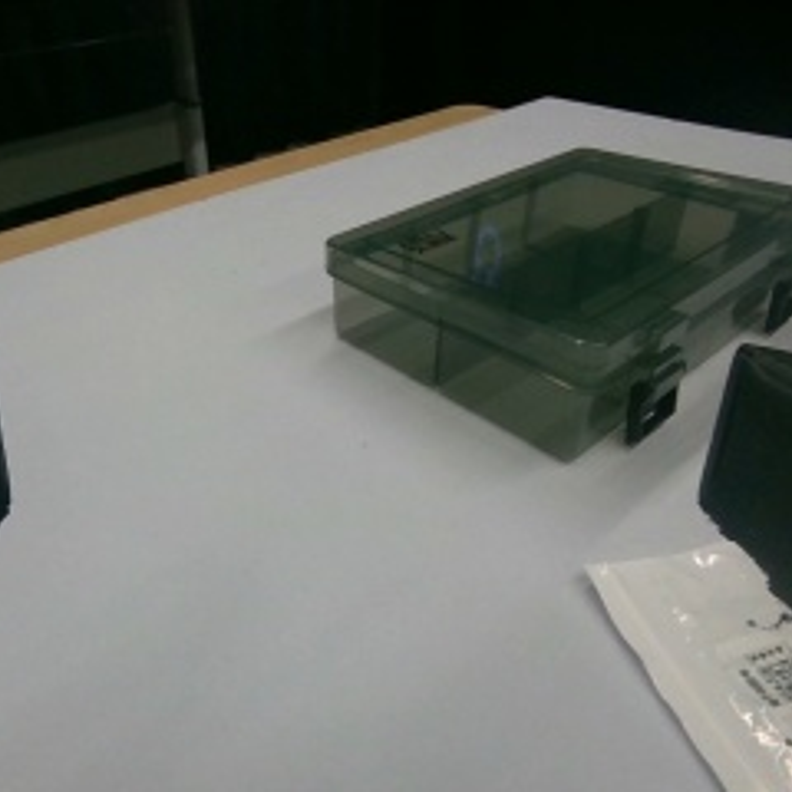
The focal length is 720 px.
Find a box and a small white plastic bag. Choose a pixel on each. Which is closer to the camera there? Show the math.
Box: pixel (559, 285), depth ~ 32.5 cm
Small white plastic bag: pixel (790, 727), depth ~ 17.1 cm
Compare the depths: 17.1 < 32.5
Closer: small white plastic bag
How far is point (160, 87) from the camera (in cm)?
194.5
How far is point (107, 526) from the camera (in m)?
0.238
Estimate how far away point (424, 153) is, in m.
0.572
